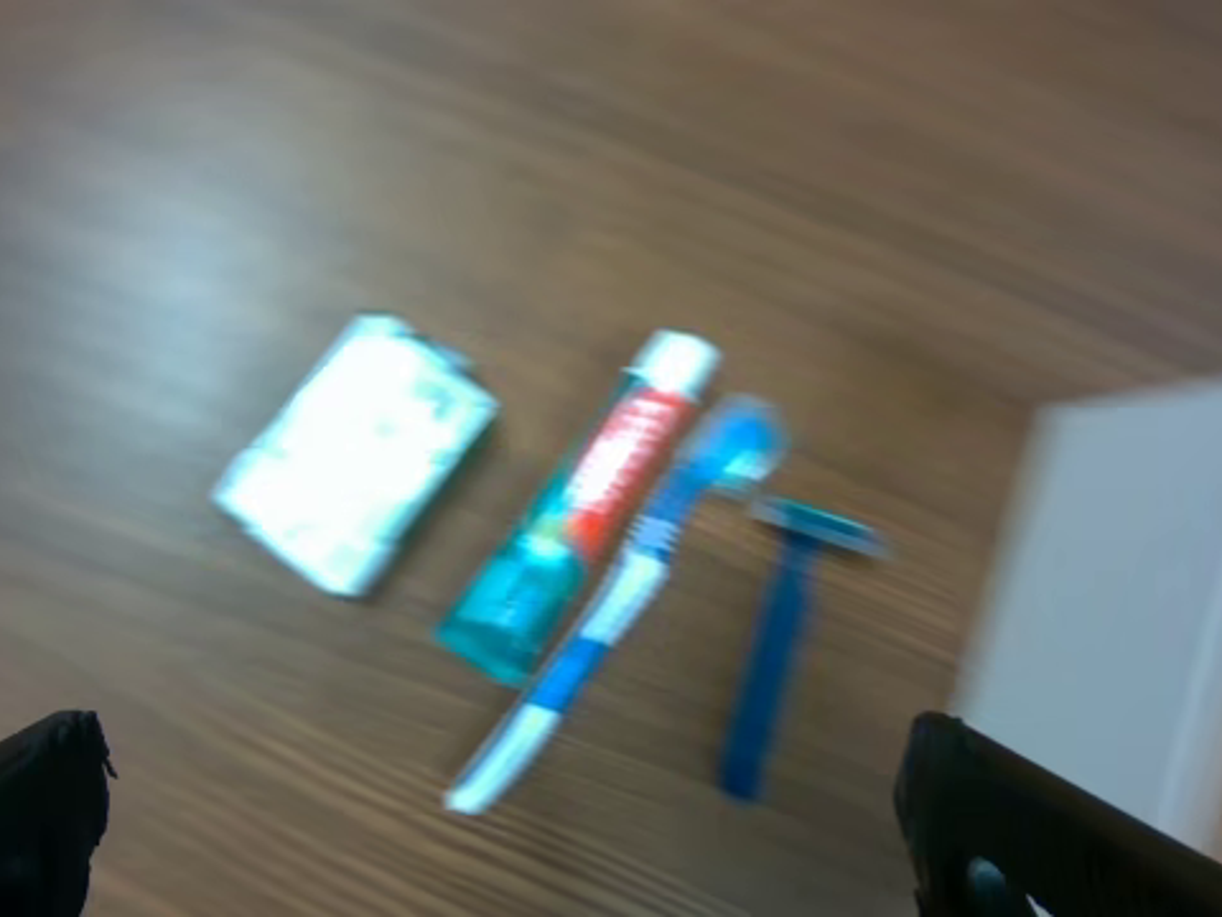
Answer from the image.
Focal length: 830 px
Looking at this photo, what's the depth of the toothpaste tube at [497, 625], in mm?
About 302 mm
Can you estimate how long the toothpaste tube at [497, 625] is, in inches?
About 5.7 in
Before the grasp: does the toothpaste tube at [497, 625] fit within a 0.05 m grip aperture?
Yes
